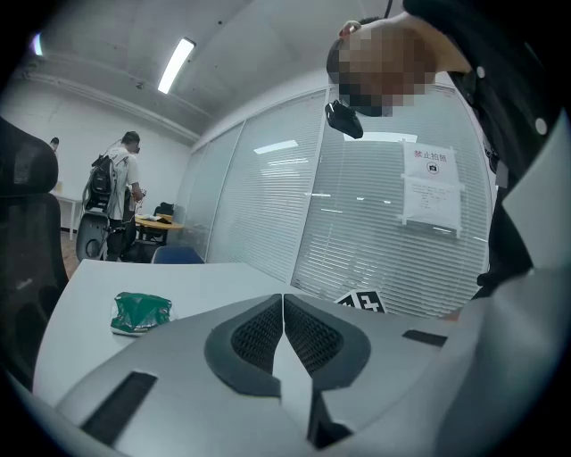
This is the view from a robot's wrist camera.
What is the true 3D distance from the point at (x=221, y=171) to the point at (x=233, y=136)? Round it. Answer: 2 ft.
What's the camera's distance to the point at (x=210, y=167)? Round it. Answer: 6 ft.
distance from camera to the point at (x=292, y=285)? Round it. Answer: 3 ft.
Check whether the distance from the camera to the point at (x=212, y=177) is below 4 ft. Yes or no? Answer: No.
Please estimate how far the point at (x=212, y=177) lies from the point at (x=399, y=169). Round it. Answer: 7 ft.
